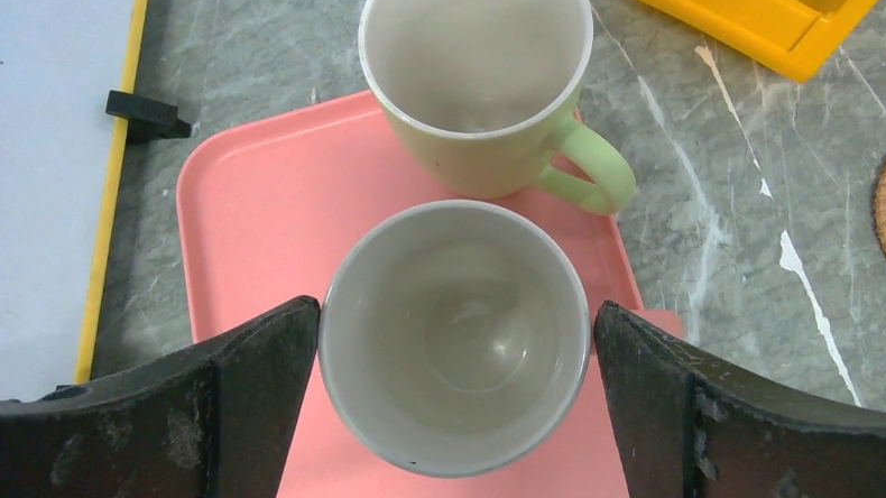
(1) Which vertical rule-of-thirds line is the pink tray at pixel x=292, y=182 nearer to: left or right? Answer in JSON.
Solution: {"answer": "left"}
(2) To fix the centring error on the pink tray at pixel x=292, y=182, should the camera be rotated right or left? Answer in JSON.
Solution: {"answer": "left"}
